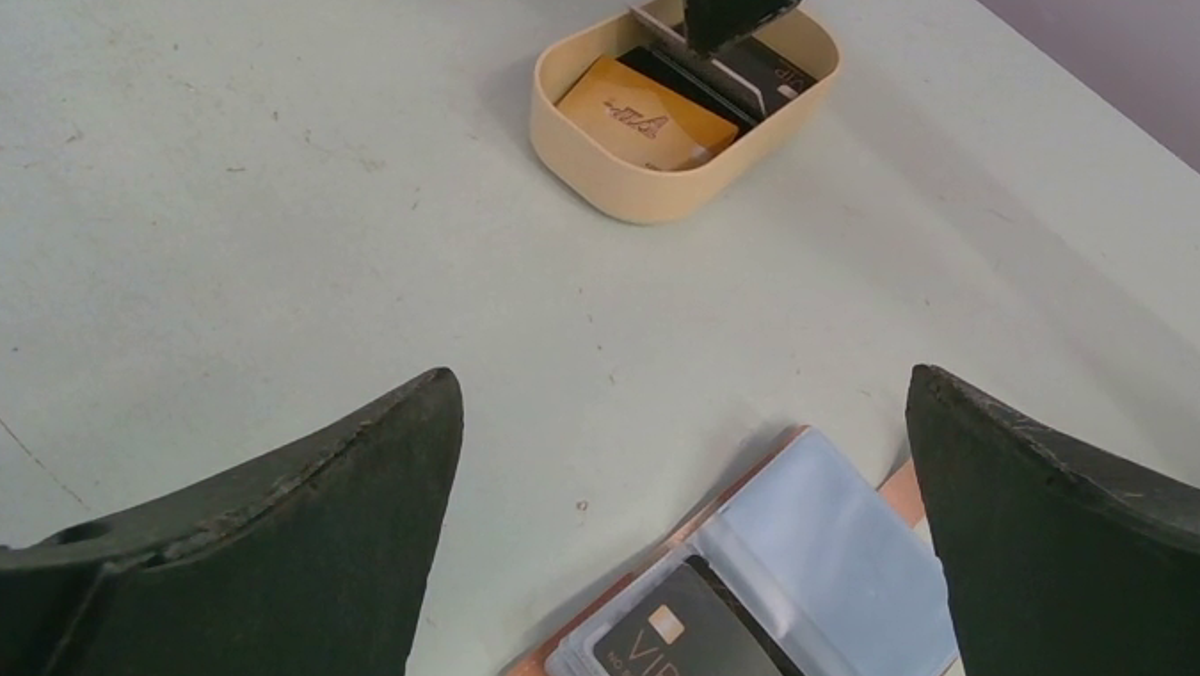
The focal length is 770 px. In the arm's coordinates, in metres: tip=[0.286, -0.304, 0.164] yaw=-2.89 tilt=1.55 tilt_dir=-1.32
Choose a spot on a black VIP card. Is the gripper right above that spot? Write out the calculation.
Black VIP card: at (696, 664)
Going straight down, the gripper lands at: (566, 609)
Gap right in the image ≈ 0.043 m
Gap up in the image ≈ -0.018 m
Image right, in the arm's axes = (cos(yaw), sin(yaw)) = (cos(-2.89), sin(-2.89)) = (-0.969, -0.249)
Image up, in the arm's axes = (-sin(yaw), cos(yaw)) = (0.249, -0.969)
Move = gap right · image right + gap up · image up = 0.043 · (-0.969, -0.249) + (-0.018) · (0.249, -0.969) = (-0.046, 0.007) m
Target = tip + move = (0.286, -0.304) + (-0.046, 0.007) = (0.240, -0.297) m
Distance to move = √((-0.046)² + 0.007²) = 0.047 m
Lined up (within 0.02 m)? 0.047 ≥ 0.02, so no
